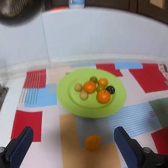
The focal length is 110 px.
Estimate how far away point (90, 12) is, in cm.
29.5
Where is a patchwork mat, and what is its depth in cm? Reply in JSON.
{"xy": [143, 78], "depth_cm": 39.4}
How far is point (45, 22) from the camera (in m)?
0.310
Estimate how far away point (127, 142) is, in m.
0.077
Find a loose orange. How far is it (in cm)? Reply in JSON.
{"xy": [92, 142], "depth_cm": 21.7}
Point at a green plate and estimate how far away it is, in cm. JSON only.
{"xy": [118, 99], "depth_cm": 30.8}
